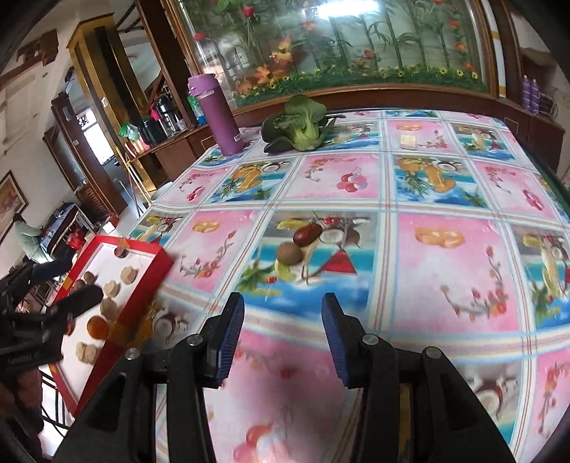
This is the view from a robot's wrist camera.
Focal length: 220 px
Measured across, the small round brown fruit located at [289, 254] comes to 0.025 m.
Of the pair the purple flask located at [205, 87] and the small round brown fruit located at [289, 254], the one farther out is the purple flask.
